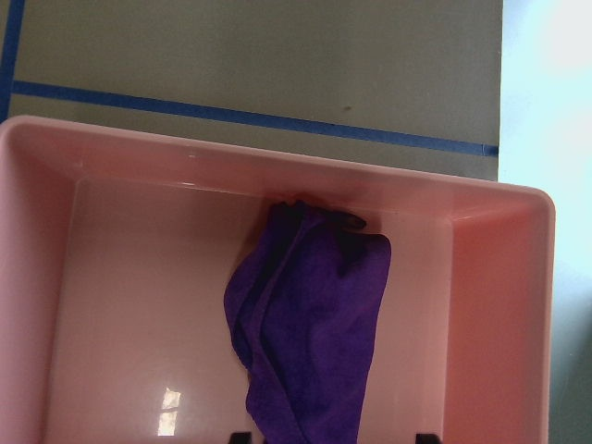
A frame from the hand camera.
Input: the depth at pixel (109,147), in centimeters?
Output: 24.3 centimeters, roughly.
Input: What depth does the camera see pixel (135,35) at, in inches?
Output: 13.0 inches or so.
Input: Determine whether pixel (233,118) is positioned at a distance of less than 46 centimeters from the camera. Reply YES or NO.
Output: YES
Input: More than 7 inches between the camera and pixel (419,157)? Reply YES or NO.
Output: YES
